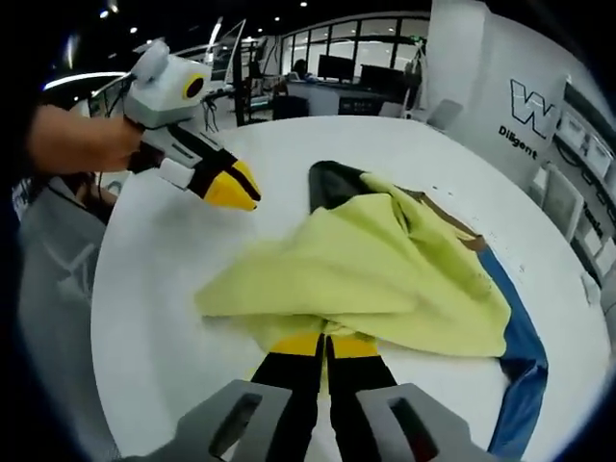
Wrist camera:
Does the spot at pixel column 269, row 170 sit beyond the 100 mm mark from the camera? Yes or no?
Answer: yes
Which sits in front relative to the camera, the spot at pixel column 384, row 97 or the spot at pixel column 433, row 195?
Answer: spot at pixel column 433, row 195
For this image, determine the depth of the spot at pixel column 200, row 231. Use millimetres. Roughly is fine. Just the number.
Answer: 220
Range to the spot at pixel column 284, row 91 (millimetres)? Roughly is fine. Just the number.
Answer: 3713
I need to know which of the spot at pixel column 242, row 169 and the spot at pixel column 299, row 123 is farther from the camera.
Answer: spot at pixel column 299, row 123
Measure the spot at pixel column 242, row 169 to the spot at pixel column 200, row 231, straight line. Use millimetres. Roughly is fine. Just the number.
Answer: 94
